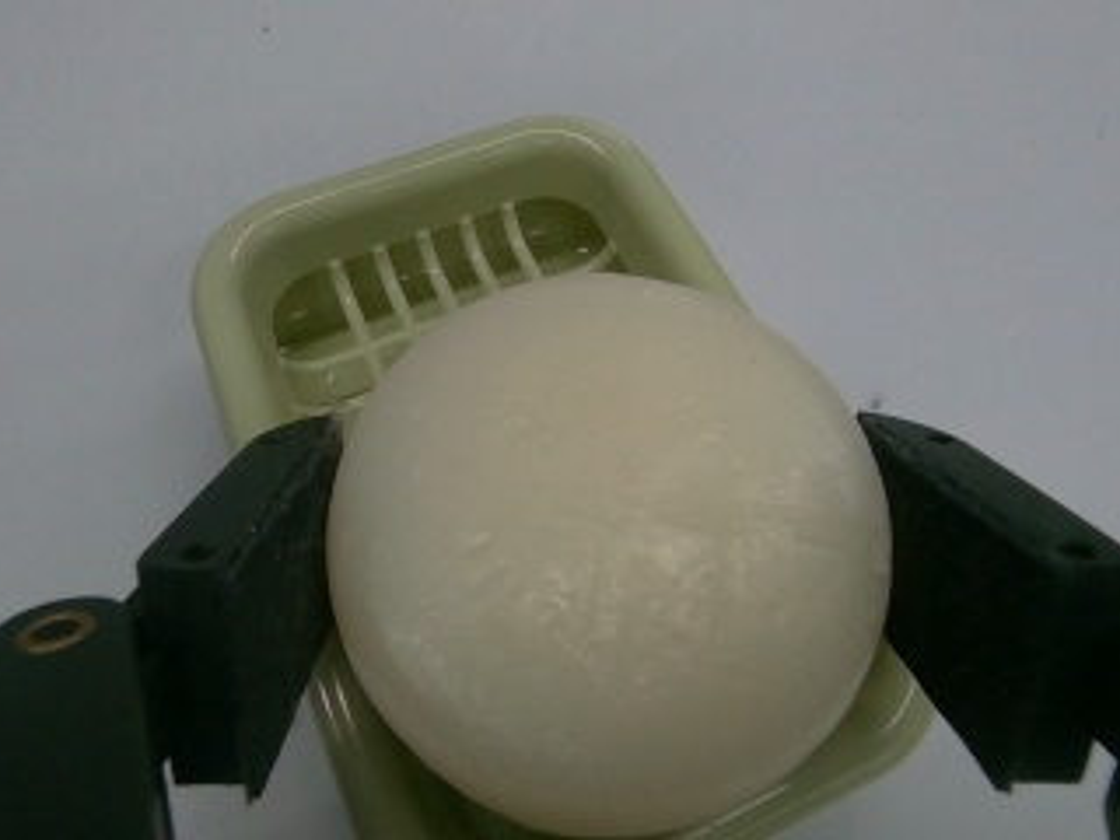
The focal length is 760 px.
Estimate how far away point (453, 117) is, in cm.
18.6
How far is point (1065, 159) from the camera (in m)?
0.185
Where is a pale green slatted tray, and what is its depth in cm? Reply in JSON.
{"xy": [530, 201], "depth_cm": 14.9}
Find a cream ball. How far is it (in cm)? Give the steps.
Position in the image: (607, 519)
Endpoints: (330, 556), (887, 556)
Apparent size = 887 - 330 = 557 px
Real size ≈ 5.8 cm
Distance from the camera = focal length * real size / apparent size = 760 * 5.8 / 557 = 7.9 cm
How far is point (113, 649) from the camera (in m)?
0.062
